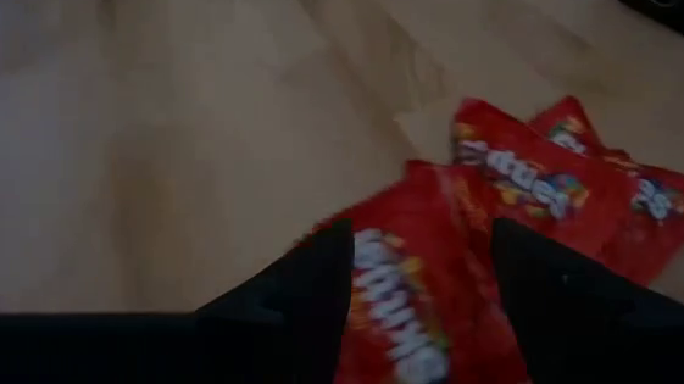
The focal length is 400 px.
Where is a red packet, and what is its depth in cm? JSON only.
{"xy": [565, 193], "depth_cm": 15.9}
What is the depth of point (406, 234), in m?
0.146
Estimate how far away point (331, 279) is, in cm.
7.8
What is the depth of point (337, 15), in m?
0.286
